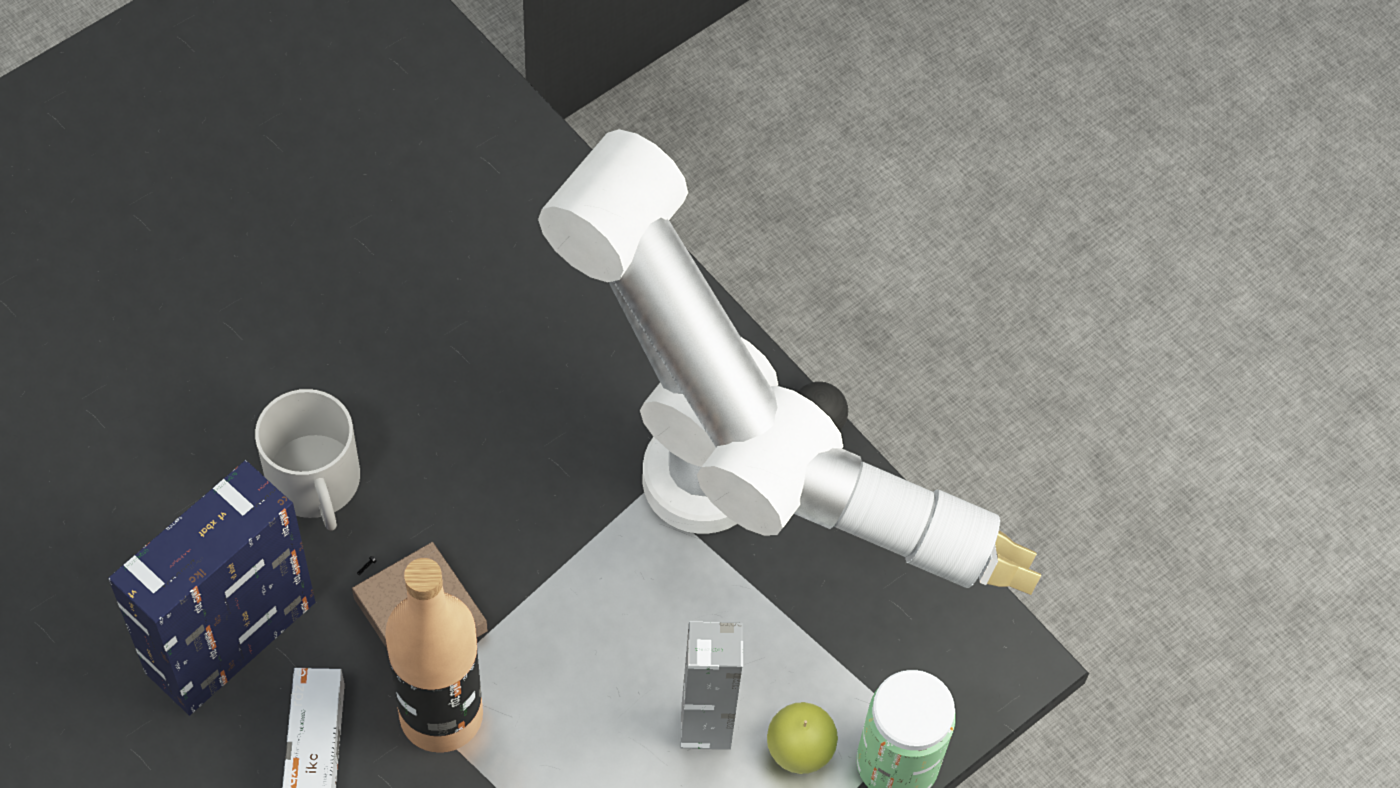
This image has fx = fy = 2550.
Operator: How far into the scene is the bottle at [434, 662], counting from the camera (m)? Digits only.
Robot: 2.14
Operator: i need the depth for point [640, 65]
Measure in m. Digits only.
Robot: 3.50
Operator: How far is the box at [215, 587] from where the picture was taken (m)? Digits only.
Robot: 2.18
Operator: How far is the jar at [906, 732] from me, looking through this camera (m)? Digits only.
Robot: 2.19
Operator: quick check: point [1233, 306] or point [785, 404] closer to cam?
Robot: point [785, 404]
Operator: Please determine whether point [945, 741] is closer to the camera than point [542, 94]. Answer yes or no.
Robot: Yes
